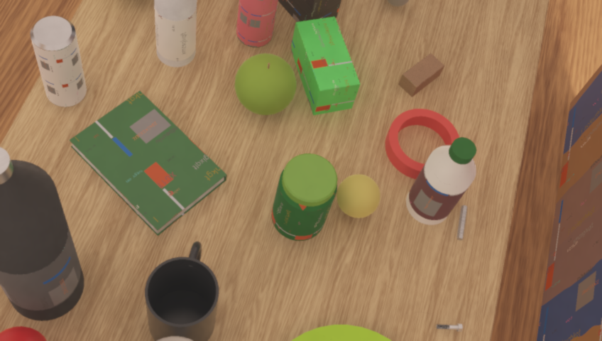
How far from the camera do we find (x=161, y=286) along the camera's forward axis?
912mm

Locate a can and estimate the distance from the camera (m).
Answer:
[59, 60], 0.959 m

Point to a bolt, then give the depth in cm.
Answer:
(450, 327), 97.4 cm

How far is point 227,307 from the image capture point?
955 millimetres

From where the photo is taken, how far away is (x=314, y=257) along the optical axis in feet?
3.284

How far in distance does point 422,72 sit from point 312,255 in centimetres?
32.2

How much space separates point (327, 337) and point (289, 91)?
0.326 meters

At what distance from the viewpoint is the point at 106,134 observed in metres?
1.023

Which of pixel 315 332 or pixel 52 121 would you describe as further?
pixel 52 121

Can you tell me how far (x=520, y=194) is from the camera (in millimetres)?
1947

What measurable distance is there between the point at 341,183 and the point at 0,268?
1.409 ft

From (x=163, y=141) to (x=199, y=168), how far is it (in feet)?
0.202

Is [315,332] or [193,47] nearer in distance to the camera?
[315,332]

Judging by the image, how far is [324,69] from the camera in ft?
3.485

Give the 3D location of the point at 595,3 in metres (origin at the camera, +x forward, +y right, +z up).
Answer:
(2.285, 0.856, 0.486)

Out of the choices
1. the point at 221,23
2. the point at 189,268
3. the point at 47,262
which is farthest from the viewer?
the point at 221,23

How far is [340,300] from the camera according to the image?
38.54 inches

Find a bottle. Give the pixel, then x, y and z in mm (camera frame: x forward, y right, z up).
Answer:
(442,182), at (949, 171, -14)

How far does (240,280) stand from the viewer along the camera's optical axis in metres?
0.974

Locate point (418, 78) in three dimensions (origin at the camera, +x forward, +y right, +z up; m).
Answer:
(1.122, 0.168, 0.131)
